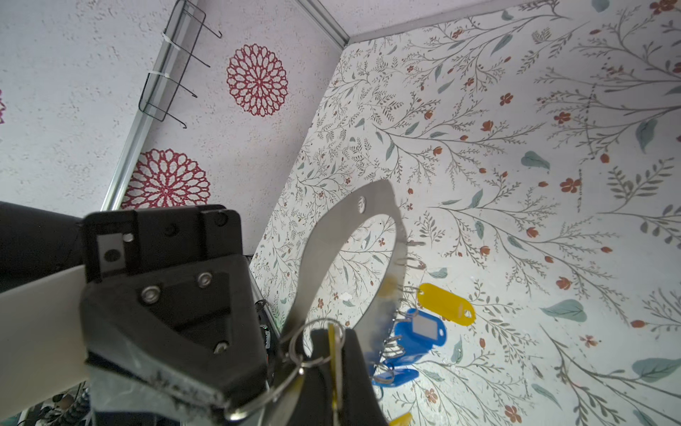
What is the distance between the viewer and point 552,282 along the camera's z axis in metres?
0.253

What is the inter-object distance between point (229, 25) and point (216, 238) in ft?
2.175

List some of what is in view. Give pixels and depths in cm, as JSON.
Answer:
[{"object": "yellow key", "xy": [333, 356], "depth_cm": 7.7}]

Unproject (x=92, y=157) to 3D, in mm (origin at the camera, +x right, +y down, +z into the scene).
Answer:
(-553, -106, 533)

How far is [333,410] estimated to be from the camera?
64mm

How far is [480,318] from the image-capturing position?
29.0 centimetres

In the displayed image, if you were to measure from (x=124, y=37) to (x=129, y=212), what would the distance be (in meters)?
0.617

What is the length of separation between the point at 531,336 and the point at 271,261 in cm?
58.1

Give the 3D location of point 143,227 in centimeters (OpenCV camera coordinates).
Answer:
(-9.7, 0.9, 11.9)

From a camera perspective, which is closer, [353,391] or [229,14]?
[353,391]

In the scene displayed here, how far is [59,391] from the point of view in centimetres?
10.4

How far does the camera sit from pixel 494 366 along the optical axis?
26.9cm

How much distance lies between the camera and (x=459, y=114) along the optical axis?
0.384 m

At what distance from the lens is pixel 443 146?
389 millimetres

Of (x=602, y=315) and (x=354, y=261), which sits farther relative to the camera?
(x=354, y=261)

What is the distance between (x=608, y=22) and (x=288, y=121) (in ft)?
2.195

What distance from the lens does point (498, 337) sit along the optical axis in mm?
273

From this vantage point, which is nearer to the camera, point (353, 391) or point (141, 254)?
point (353, 391)
